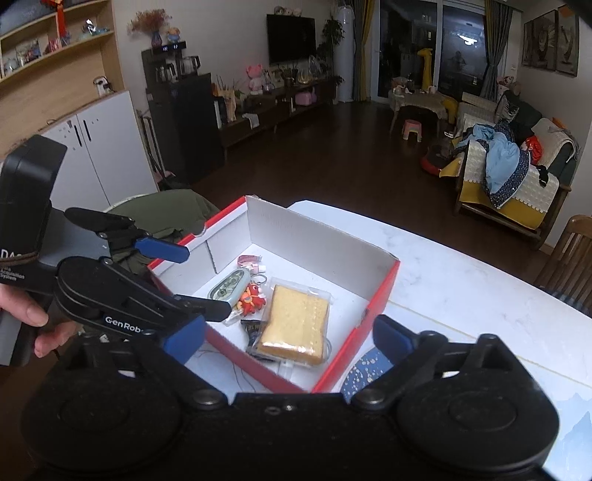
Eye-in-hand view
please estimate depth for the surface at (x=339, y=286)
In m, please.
0.422 metres
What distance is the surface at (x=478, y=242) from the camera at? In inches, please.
57.1 inches
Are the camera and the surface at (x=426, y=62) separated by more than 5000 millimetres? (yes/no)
no
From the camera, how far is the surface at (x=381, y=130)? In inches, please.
110.4 inches
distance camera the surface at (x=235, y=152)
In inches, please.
96.8 inches
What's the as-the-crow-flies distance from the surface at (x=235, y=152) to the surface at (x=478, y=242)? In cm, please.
217.7 centimetres
